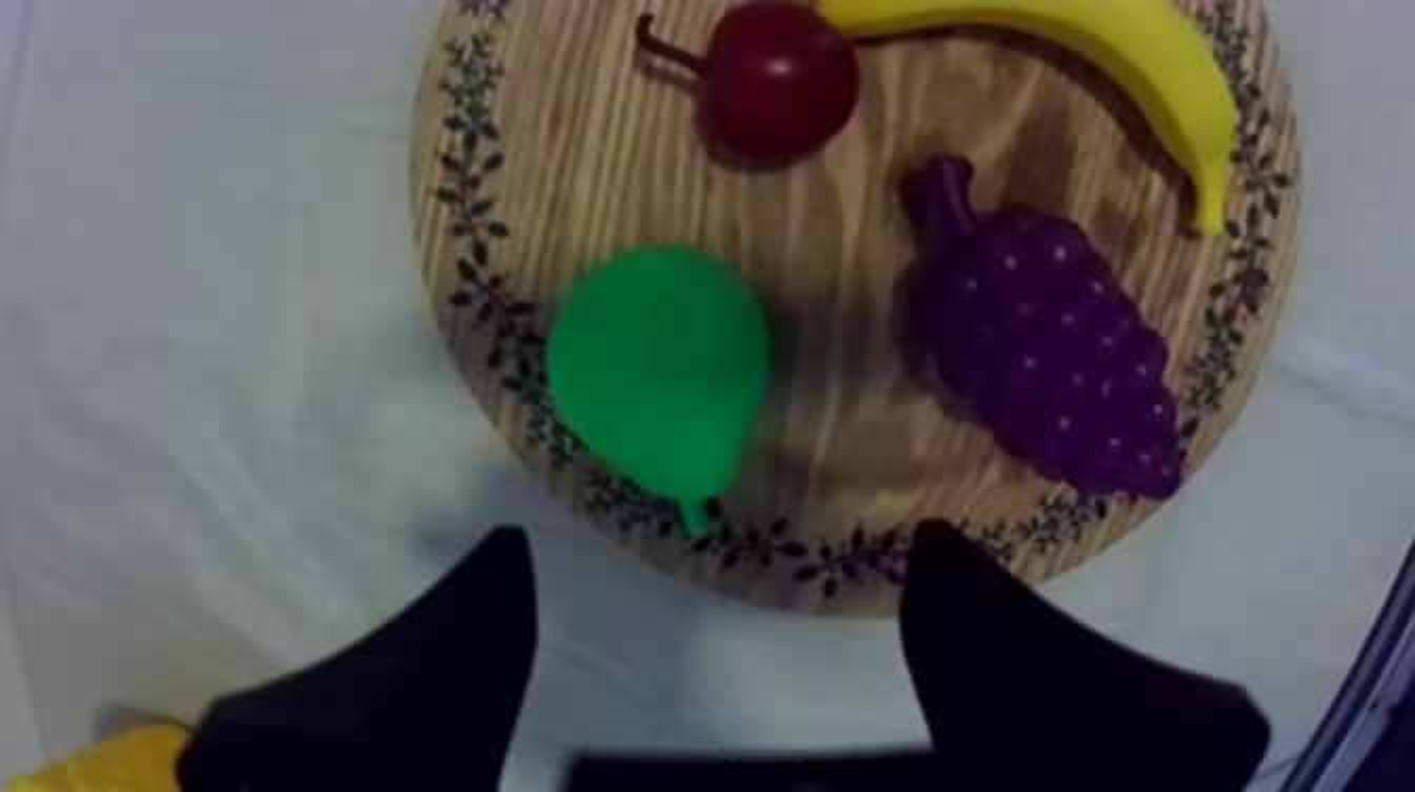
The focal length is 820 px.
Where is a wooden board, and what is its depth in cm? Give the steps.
Position in the image: (567, 173)
Endpoints: (854, 116), (854, 614)
Size in pixels = 614 − 116 = 498 px
Physical size ≈ 17.9 cm
Distance = focal length × physical size ÷ size in pixels = 820 × 17.9 ÷ 498 = 29.5 cm
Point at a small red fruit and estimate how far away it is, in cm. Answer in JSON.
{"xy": [778, 70], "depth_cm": 21.8}
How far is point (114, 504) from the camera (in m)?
0.324
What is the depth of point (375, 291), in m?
0.289
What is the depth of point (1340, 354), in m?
0.266
